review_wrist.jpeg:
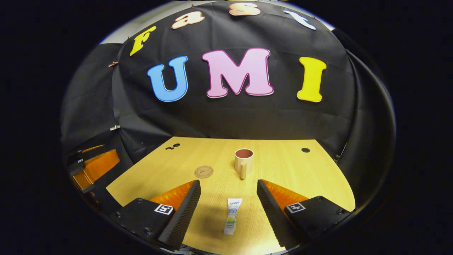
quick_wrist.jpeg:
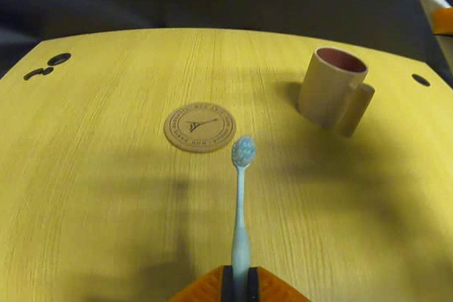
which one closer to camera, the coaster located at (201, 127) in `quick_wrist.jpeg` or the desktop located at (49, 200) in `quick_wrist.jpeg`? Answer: The desktop, I think.
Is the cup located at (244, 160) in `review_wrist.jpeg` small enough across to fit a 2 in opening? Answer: No
